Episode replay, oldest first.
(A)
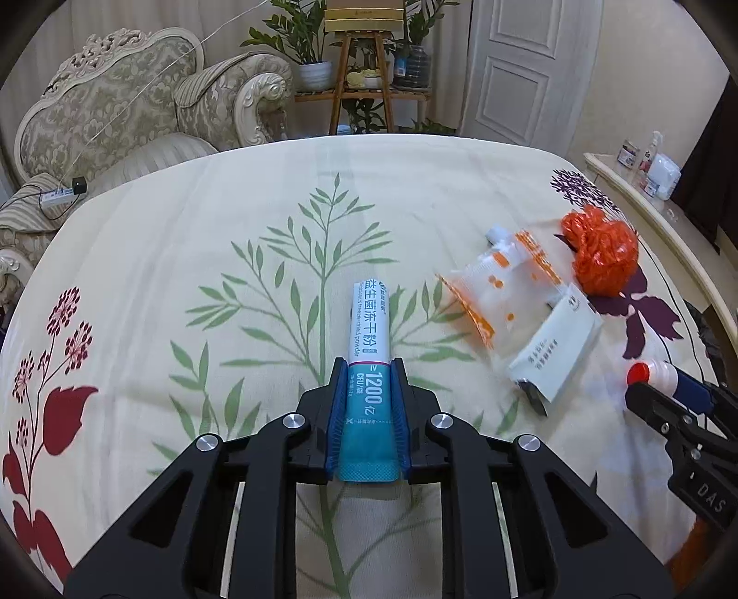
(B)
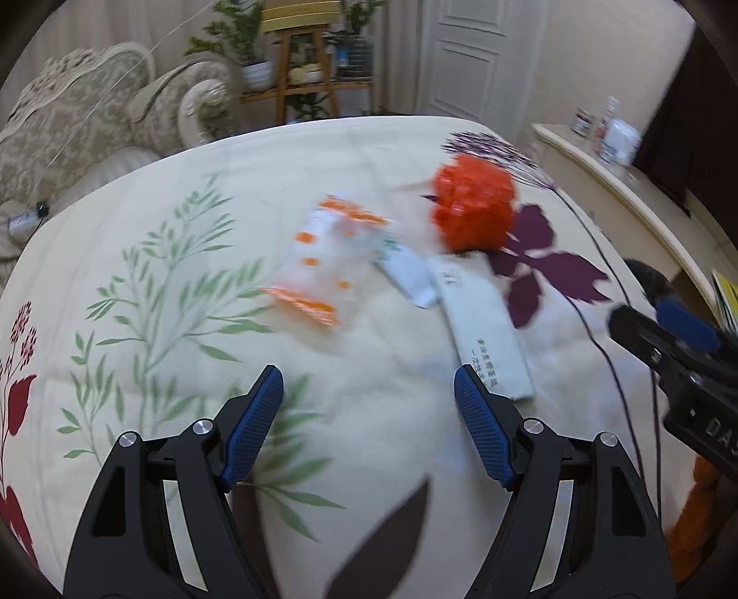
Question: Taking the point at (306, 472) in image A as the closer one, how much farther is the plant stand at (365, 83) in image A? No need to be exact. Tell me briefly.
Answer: Around 85 cm, I think.

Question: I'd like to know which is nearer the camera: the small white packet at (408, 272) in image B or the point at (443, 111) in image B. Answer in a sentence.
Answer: It's the small white packet at (408, 272) in image B.

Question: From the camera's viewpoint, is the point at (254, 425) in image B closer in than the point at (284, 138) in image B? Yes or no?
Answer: yes

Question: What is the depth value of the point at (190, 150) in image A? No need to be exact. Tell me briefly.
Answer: Somewhere near 63 cm.

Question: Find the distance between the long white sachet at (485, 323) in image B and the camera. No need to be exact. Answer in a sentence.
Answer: It's roughly 14 cm from the lens.

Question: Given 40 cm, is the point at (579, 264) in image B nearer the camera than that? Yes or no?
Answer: yes

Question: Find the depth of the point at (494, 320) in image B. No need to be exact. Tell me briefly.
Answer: 14 cm, roughly.

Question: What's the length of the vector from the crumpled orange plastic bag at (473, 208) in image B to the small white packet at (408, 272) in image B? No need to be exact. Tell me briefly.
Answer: Roughly 5 cm.

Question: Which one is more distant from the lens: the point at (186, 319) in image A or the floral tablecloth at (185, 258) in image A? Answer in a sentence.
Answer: The floral tablecloth at (185, 258) in image A lies farther out.

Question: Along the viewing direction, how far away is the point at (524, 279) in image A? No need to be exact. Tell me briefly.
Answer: 14 cm from the camera.

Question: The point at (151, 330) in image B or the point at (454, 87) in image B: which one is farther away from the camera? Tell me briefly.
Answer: Farther: the point at (454, 87) in image B

